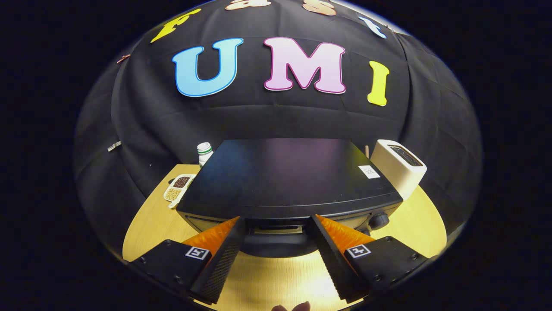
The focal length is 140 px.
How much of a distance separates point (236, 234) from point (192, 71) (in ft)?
2.154

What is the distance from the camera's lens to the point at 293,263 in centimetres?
22.8

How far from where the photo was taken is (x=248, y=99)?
20.37 inches

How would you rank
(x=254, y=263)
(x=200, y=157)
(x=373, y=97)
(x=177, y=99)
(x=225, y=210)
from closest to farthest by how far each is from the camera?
(x=225, y=210) → (x=254, y=263) → (x=200, y=157) → (x=177, y=99) → (x=373, y=97)

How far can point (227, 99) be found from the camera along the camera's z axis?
0.503 meters

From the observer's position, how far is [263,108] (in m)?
0.550

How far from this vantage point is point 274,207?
0.160m

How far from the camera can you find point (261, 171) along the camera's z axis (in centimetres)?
22.2

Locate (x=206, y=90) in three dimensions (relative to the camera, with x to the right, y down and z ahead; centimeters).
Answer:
(-30.3, -33.6, 45.6)

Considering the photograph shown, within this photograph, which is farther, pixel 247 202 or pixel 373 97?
pixel 373 97

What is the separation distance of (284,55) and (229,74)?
23.4 centimetres

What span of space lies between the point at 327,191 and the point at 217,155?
219mm

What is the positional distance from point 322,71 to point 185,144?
749mm

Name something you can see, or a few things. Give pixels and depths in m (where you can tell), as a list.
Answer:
- small divided tray (179, 186): 0.411 m
- white bottle (204, 153): 0.364 m
- cream-coloured toaster (399, 166): 0.310 m
- handle (276, 247)
- toaster oven (284, 177): 0.210 m
- small white sticker (369, 172): 0.214 m

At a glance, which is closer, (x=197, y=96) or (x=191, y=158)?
(x=197, y=96)

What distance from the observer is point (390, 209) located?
158 millimetres

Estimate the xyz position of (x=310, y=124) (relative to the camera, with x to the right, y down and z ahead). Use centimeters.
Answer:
(14.1, -19.3, 61.5)

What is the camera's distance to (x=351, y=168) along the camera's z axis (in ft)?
0.744
